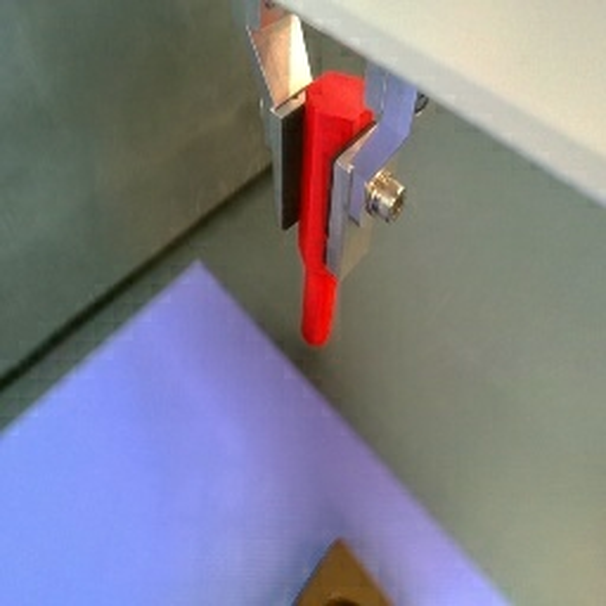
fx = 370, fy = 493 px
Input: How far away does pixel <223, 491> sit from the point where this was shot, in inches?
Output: Looks like 4.5 inches.
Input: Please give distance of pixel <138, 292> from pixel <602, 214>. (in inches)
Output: Close to 12.3 inches.
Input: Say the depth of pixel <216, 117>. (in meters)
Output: It's 0.252 meters away.
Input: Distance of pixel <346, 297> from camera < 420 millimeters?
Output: Yep.
